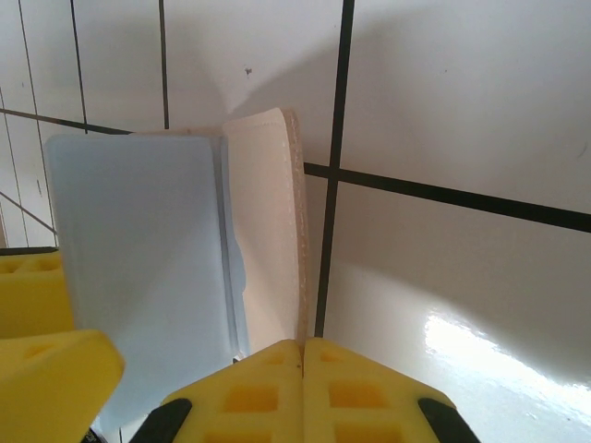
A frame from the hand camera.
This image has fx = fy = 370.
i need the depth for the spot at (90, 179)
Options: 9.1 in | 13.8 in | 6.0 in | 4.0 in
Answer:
4.0 in
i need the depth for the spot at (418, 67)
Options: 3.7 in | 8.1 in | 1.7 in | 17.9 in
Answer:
3.7 in
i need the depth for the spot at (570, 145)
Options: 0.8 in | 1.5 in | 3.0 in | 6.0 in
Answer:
3.0 in
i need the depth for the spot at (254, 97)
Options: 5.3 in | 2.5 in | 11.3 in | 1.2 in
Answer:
5.3 in
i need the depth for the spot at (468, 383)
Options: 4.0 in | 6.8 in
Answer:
4.0 in
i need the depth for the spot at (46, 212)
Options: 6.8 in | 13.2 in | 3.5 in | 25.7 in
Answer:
13.2 in
